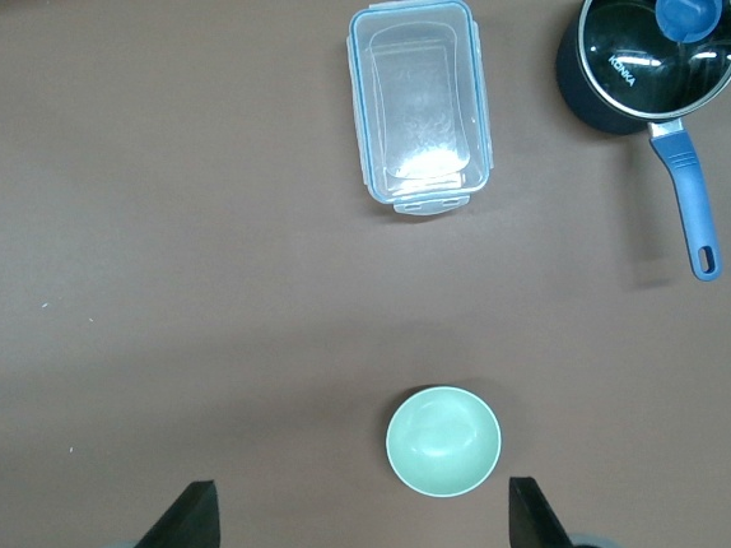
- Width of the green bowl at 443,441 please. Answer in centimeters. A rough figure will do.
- About 14 centimeters, judging by the image.
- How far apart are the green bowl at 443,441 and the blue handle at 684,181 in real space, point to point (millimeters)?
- 398 millimeters
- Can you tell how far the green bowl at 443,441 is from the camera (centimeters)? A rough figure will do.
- Roughly 62 centimeters.
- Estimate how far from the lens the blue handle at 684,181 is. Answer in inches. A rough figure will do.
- It's about 20 inches away.
